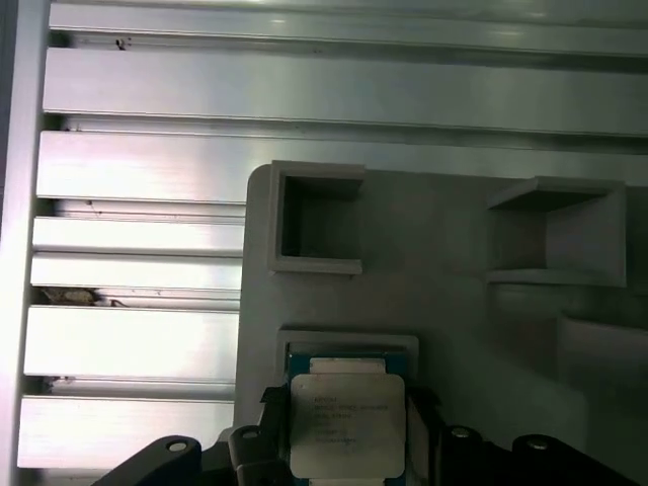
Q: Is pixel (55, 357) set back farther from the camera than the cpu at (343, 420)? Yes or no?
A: Yes.
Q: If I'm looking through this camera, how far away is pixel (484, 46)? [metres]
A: That's 0.190 metres.
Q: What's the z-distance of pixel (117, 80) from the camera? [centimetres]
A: Roughly 18.5 centimetres from the viewpoint.
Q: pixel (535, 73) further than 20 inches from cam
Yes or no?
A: No.
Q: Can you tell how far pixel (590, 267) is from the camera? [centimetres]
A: 15.0 centimetres from the camera.
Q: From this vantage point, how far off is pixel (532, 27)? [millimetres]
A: 192 millimetres.
